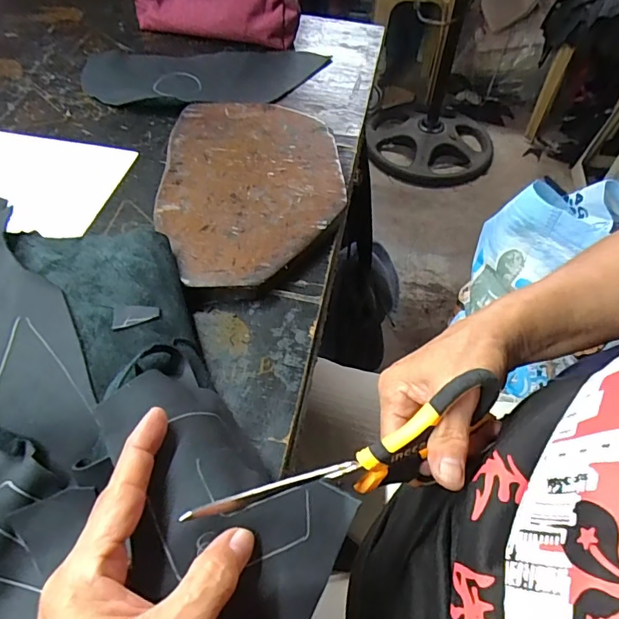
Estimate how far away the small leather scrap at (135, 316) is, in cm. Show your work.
Opposite edges: (112, 319), (160, 310)
Real span ≈ 3.4 cm
Span in the image = √((160 - 112)² + (319 - 310)²) = 49 px
Focal length ≈ 480 px
Depth = focal length × real span / span in the image = 480 × 3.4 / 49 = 33.3 cm
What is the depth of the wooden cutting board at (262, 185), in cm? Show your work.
Opposite edges: (154, 200), (347, 200)
Real span ≈ 19.4 cm
Span in the image = 347 - 154 = 193 px
Depth = focal length × real span / span in the image = 480 × 19.4 / 193 = 48.2 cm
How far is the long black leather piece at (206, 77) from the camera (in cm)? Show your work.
Opposite edges: (81, 72), (320, 71)
Real span ≈ 32.2 cm
Span in the image = √((320 - 81)² + (72 - 71)²) = 239 px
Depth = focal length × real span / span in the image = 480 × 32.2 / 239 = 64.7 cm
